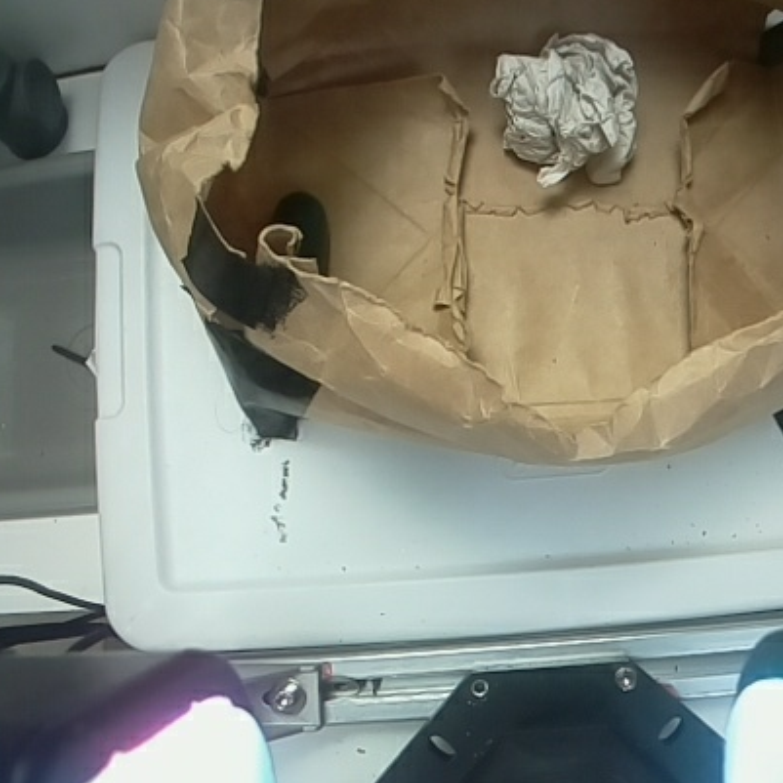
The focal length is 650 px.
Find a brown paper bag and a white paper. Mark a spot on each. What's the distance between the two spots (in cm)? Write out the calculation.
Brown paper bag: pixel (565, 405), depth ≈ 28.4 cm
White paper: pixel (567, 102), depth ≈ 26.0 cm
Offset across the image ≈ 12.3 cm
Depth offset = 28.4 - 26.0 = 2.4 cm
Straight-line distance = √(offset across the image² + depth offset²) = √(12.3² + 2.4²) = 12.5 cm
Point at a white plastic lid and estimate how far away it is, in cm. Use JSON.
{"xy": [528, 522], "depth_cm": 28.6}
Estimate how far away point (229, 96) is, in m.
0.18
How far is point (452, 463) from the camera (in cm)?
28.8
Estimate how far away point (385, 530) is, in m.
0.29
